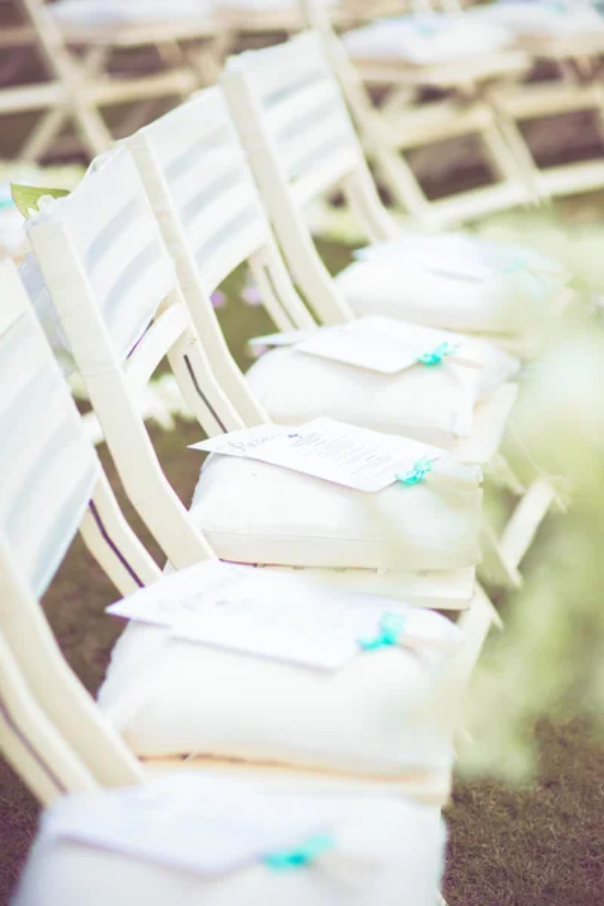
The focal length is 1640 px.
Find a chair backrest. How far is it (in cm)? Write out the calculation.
Location: (121, 332)
Edge pixels: (88, 175), (187, 562)
Span in the image = sqrt((187 - 88)^2 + (562 - 175)^2) = 399 px
Actual span: about 49.7 cm
Distance from the camera = focal length * actual span / span in the image = 1640 * 49.7 / 399 = 204.3 cm
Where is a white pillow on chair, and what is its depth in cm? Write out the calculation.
Location: (286, 705)
Edge pixels: (98, 693), (458, 714)
Span in the image = sqrt((458 - 98)^2 + (714 - 693)^2) = 361 px
Actual span: about 36.2 cm
Distance from the camera = focal length * actual span / span in the image = 1640 * 36.2 / 361 = 164.5 cm
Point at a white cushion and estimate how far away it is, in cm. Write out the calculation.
Location: (255, 882)
Edge pixels: (23, 876), (443, 852)
Span in the image = sqrt((443 - 23)^2 + (876 - 852)^2) = 421 px
Actual span: about 36.5 cm
Distance from the camera = focal length * actual span / span in the image = 1640 * 36.5 / 421 = 142.2 cm
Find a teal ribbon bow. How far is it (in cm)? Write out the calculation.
Location: (301, 853)
Edge pixels: (269, 867), (334, 840)
Span in the image = sqrt((334 - 269)^2 + (867 - 840)^2) = 70 px
Actual span: about 6.1 cm
Distance from the camera = focal length * actual span / span in the image = 1640 * 6.1 / 70 = 142.9 cm
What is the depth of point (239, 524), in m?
2.03
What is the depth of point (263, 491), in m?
2.05
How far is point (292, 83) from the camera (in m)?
2.98
